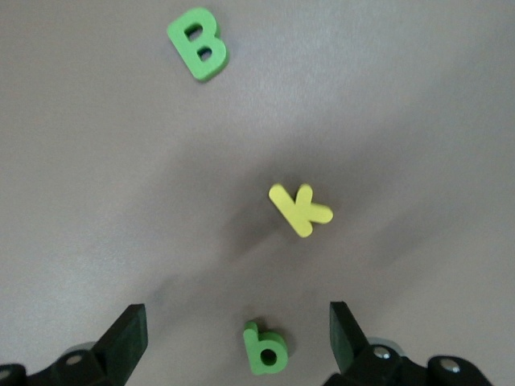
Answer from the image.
(1) which direction should the robot hand go, and how much, to face the green letter located at (197, 19) straight on
In cm, please. Roughly is fine.
Solution: 2 centimetres left and 15 centimetres up, then it's aligned.
(2) How far forward must the end effector still travel before its fingertips draw level with the green letter located at (197, 19), in cm? Roughly is fine.
Solution: About 1 centimetre.
